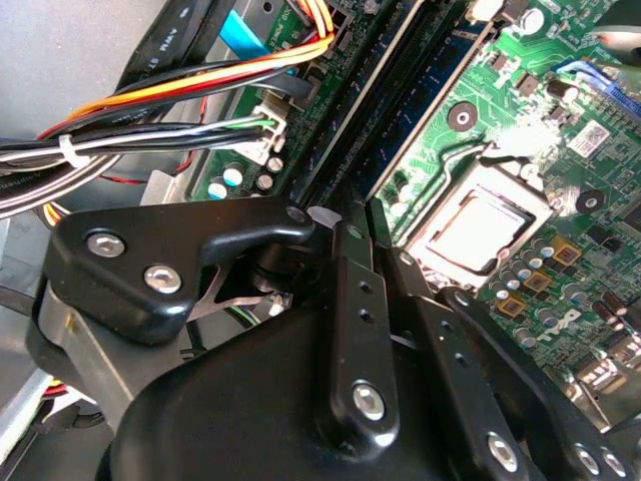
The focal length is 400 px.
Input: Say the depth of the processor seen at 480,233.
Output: 179 millimeters.
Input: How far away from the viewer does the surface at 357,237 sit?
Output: 122 millimeters.
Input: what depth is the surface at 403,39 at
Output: 137 millimeters.
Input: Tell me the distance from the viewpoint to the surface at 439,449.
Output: 72 millimeters.
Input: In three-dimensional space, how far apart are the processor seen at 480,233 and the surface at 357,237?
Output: 84 millimeters.
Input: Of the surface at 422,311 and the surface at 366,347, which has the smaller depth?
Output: The surface at 366,347.
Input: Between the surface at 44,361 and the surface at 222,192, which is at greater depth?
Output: The surface at 222,192.
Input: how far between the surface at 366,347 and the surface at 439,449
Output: 22 millimeters.
